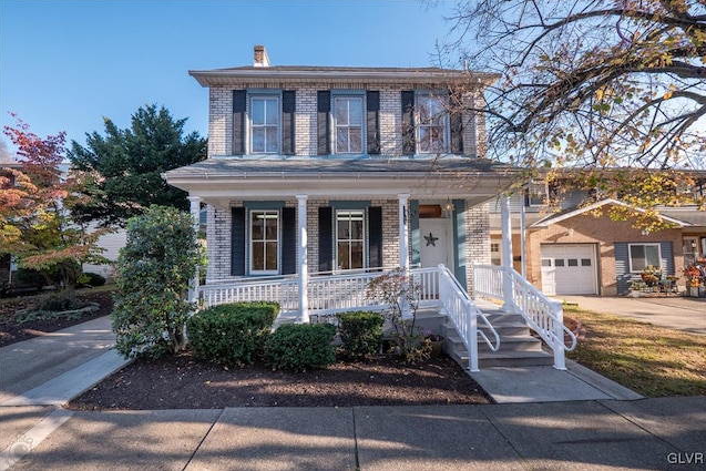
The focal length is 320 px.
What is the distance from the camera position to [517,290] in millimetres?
6582

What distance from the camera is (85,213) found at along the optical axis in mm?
14278

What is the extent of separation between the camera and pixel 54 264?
30.9 ft

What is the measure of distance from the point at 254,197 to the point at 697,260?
58.9 feet

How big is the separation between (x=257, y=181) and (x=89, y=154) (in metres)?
13.2

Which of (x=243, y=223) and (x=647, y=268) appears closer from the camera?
(x=243, y=223)

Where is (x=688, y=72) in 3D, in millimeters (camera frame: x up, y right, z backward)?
(2338, 4818, -4656)

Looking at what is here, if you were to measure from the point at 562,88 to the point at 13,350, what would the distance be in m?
11.0

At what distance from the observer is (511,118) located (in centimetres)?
603

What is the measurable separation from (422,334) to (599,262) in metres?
12.6

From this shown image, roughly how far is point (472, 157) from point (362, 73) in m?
3.67

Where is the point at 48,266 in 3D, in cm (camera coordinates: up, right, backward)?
(-85, -839, -893)

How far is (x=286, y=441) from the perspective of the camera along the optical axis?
3213 mm

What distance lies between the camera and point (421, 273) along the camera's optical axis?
22.3 feet

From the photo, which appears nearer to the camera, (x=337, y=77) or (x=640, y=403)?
(x=640, y=403)

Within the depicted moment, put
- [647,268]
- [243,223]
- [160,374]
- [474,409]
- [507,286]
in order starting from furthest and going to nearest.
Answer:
[647,268]
[243,223]
[507,286]
[160,374]
[474,409]

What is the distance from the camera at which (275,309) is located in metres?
6.09

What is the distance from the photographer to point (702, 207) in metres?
6.21

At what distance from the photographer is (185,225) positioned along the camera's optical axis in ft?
18.4

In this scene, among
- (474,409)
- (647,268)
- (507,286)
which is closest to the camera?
(474,409)

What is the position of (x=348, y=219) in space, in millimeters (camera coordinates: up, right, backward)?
(421, -113, -8734)

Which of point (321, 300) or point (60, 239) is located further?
point (60, 239)

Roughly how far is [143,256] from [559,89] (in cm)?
729
